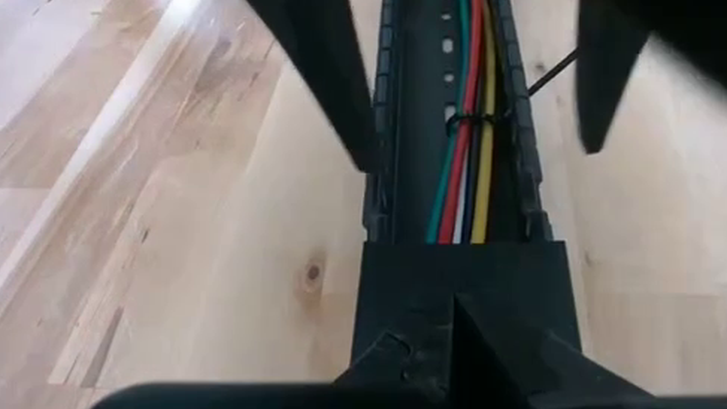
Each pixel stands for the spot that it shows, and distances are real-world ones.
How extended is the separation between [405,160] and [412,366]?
0.283 ft

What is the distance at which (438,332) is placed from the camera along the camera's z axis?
7.4 cm

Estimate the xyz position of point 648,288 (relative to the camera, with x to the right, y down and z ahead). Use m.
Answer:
(0.091, 0.027, 0.146)

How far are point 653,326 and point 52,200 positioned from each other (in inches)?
9.01

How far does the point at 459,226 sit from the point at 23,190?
190 mm

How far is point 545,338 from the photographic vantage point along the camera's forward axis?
0.232 feet

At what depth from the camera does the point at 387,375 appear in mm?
61

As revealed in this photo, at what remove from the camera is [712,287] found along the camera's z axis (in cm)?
14.3

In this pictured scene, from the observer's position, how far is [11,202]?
0.690 feet

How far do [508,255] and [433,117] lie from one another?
5.8cm

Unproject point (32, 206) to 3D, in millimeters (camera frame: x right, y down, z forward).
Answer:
(-134, 1, 207)

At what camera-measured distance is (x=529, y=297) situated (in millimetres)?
101

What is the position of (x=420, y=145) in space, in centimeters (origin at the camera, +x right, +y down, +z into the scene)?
(1.7, -1.8, 14.4)

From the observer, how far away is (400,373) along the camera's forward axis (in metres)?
0.06

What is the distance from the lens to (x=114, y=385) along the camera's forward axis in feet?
0.51

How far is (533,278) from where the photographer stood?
0.342 ft
